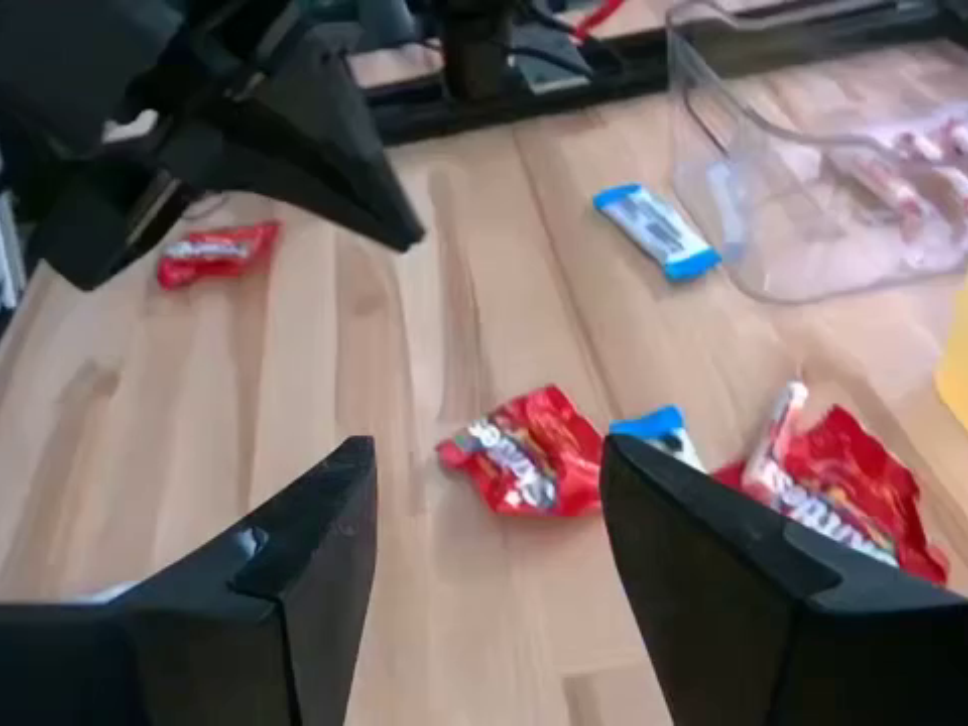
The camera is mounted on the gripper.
To fit around the red candy packet at (x=525, y=450), the fingers should spread 6 cm.
The estimated depth of the red candy packet at (x=525, y=450) from the camera is 30 cm.
